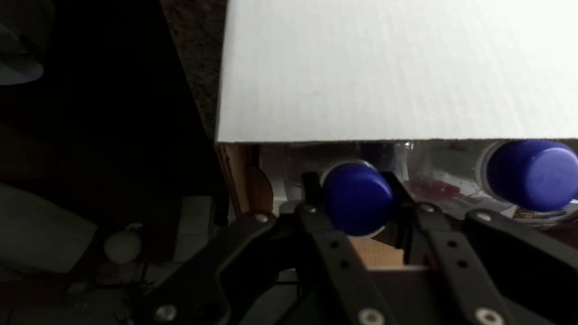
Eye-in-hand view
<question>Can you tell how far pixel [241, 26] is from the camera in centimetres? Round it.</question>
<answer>About 18 centimetres</answer>
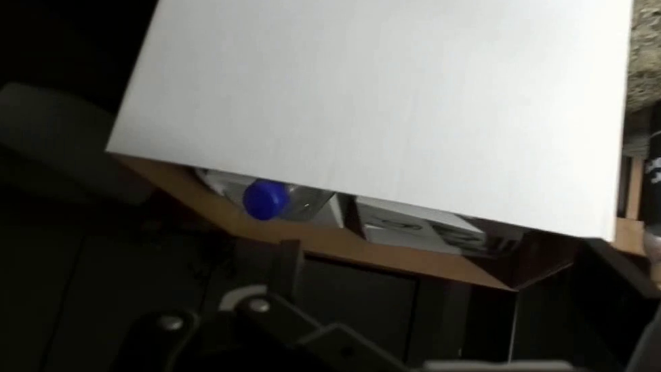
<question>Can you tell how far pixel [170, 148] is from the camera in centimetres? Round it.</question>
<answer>About 39 centimetres</answer>
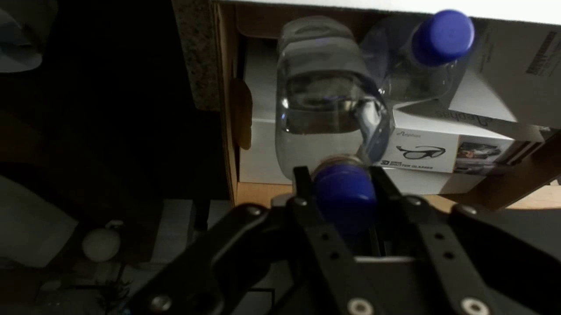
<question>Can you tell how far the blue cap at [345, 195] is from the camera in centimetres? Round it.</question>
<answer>About 14 centimetres</answer>
